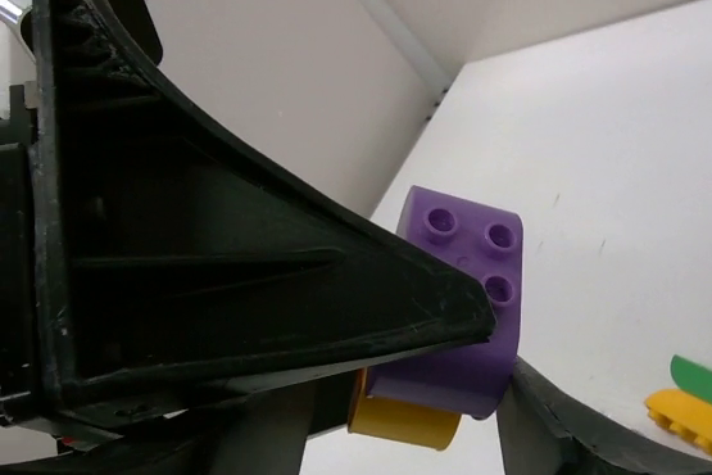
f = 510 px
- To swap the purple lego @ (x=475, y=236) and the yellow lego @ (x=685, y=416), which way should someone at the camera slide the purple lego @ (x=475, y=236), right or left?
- Right
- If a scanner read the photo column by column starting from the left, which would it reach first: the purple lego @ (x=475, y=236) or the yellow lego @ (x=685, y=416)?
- The purple lego
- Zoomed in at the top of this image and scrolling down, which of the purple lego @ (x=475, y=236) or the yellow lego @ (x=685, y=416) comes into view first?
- The purple lego
